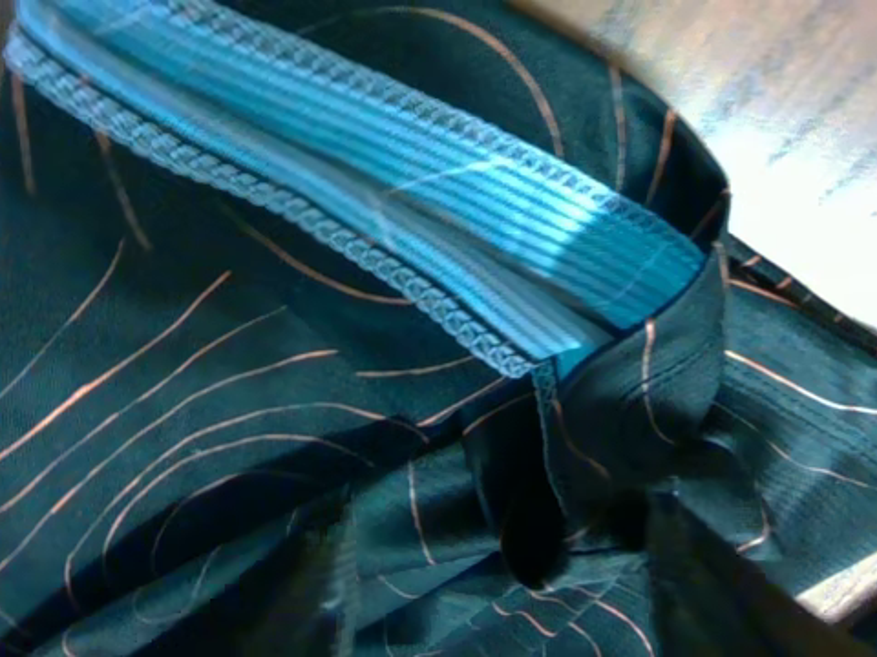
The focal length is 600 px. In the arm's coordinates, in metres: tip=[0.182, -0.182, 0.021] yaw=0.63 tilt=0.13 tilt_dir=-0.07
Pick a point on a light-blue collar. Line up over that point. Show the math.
Light-blue collar: pixel (446, 203)
Spot straight below the gripper: (486, 459)
Gap right in the picture ≈ -0.006 m
Gap up in the picture ≈ 0.049 m
Picture right, in the arm's axes = (cos(yaw), sin(yaw)) = (cos(0.63), sin(0.63)) = (0.808, 0.589)
Picture up, in the arm's axes = (-sin(yaw), cos(yaw)) = (-0.589, 0.808)
Move = gap right * picture right + gap up * picture up = -0.006 * (0.808, 0.589) + 0.049 * (-0.589, 0.808) = (-0.034, 0.036) m
New position = tip + move = (0.182, -0.182) + (-0.034, 0.036) = (0.148, -0.146) m
Length of the move = sqrt((-0.034)^2 + 0.036^2) = 0.050 m
Already lined up (within 0.02 m)? 0.050 >= 0.02, so no
